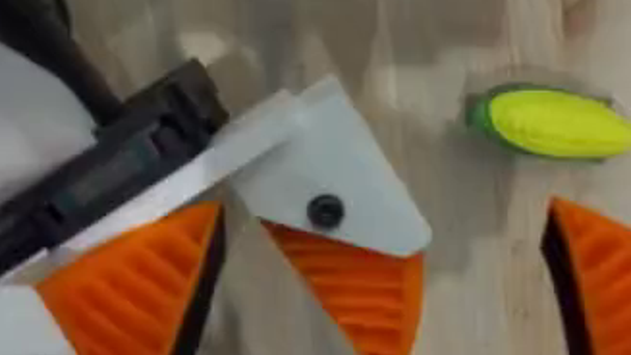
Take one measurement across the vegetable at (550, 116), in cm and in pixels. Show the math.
Real size ≈ 3.8 cm
Endpoints: (542, 158), (557, 86)
Apparent size = √((557 - 542)² + (158 - 86)²) = 74 px
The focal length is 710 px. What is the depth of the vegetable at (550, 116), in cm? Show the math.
Distance = focal length · real size / apparent size = 710 · 3.8 / 74 = 36.5 cm
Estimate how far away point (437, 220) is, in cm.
39.5
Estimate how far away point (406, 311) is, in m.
0.22
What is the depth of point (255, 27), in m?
0.36
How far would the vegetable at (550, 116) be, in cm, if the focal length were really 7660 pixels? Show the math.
Distance = focal length · real size / apparent size = 7660 · 3.8 / 74 = 393.4 cm
